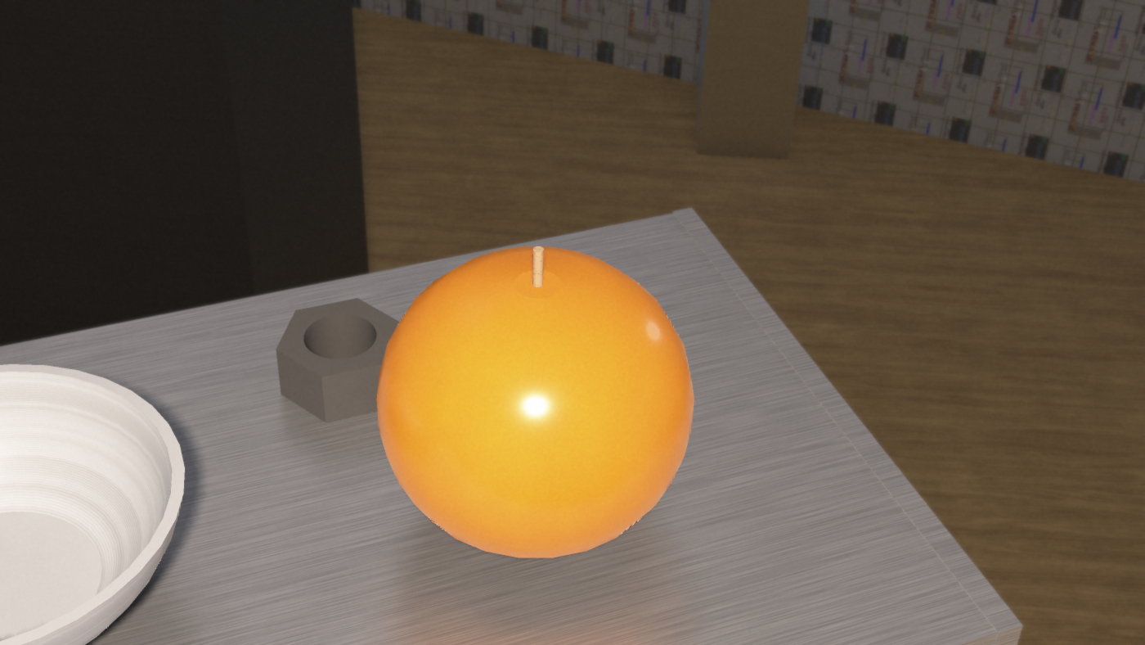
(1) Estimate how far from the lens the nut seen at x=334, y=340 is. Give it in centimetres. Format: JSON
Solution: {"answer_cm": 46.4}
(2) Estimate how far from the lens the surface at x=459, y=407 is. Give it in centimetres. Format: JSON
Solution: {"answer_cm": 36.4}
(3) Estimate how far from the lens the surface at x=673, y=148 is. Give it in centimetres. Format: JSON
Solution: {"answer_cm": 320.8}
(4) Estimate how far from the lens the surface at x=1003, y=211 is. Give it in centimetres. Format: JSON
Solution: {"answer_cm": 305.9}
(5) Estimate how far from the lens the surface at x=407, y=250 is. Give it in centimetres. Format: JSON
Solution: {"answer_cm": 290.1}
